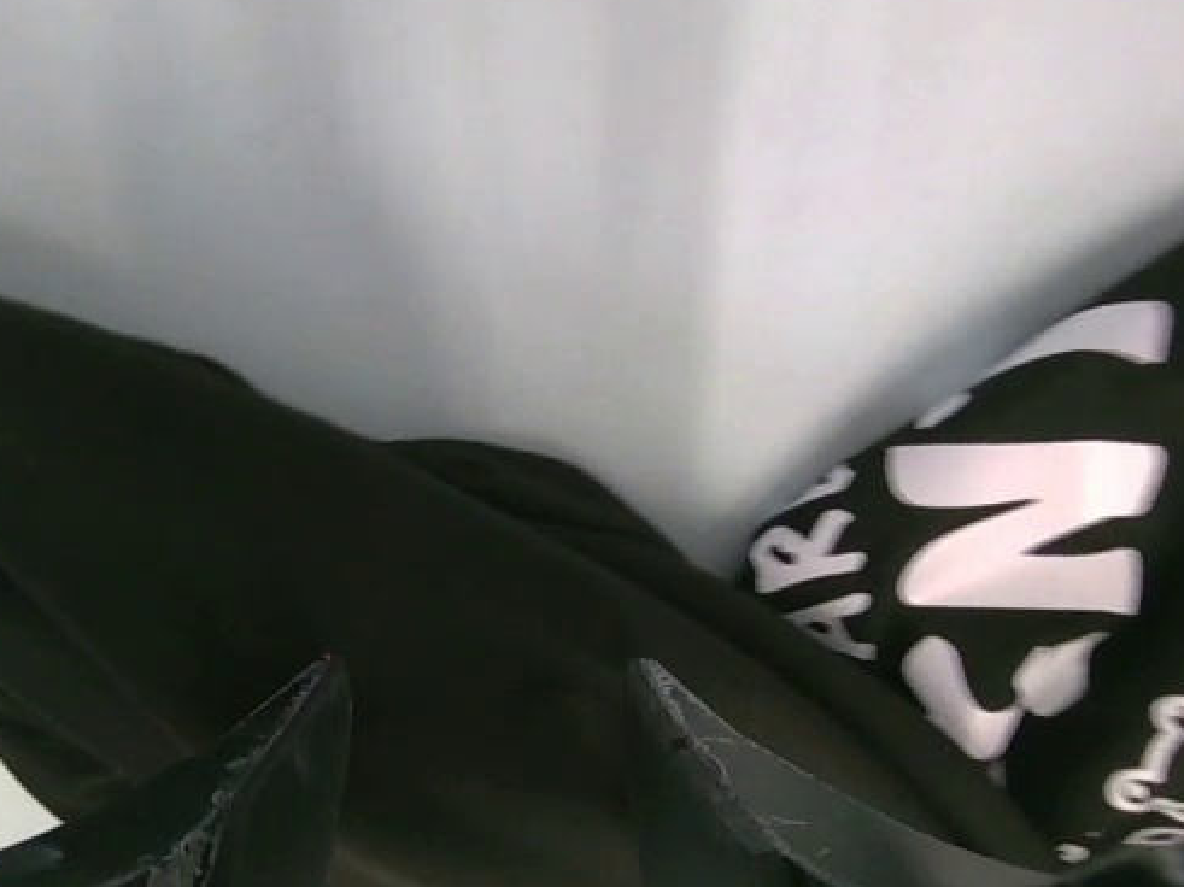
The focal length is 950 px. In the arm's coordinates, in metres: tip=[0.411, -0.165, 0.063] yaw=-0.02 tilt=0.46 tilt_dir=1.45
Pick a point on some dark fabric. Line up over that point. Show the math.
Dark fabric: pixel (1098, 680)
Spot straight below the gripper: (478, 651)
Error right in the picture ≈ 0.113 m
Error up in the picture ≈ -0.012 m
Picture right, in the arm's axes = (cos(yaw), sin(yaw)) = (cos(-0.02), sin(-0.02)) = (1.000, -0.020)
Picture up, in the arm's axes = (-sin(yaw), cos(yaw)) = (0.020, 1.000)
Move = error right × picture right + error up × picture up = 0.113 × (1.000, -0.020) + (-0.012) × (0.020, 1.000) = (0.113, -0.014) m
Goal = tip + move = (0.411, -0.165) + (0.113, -0.014) = (0.524, -0.179) m
Distance to move = √(0.113² + (-0.014)²) = 0.114 m
Lined up before the move (within 0.02 m)? 0.114 ≥ 0.02, so no
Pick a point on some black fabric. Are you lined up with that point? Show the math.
Black fabric: pixel (59, 512)
Spot straight below the gripper: (478, 651)
Error right in the picture ≈ -0.066 m
Error up in the picture ≈ 0.026 m
Picture right, in the arm's axes = (cos(yaw), sin(yaw)) = (cos(-0.02), sin(-0.02)) = (1.000, -0.020)
Picture up, in the arm's axes = (-sin(yaw), cos(yaw)) = (0.020, 1.000)
Move = error right × picture right + error up × picture up = -0.066 × (1.000, -0.020) + 0.026 × (0.020, 1.000) = (-0.065, 0.027) m
Goal = tip + move = (0.411, -0.165) + (-0.065, 0.027) = (0.346, -0.138) m
Distance to move = √((-0.065)² + 0.027²) = 0.070 m
Lined up (within 0.02 m)? 0.070 ≥ 0.02, so no
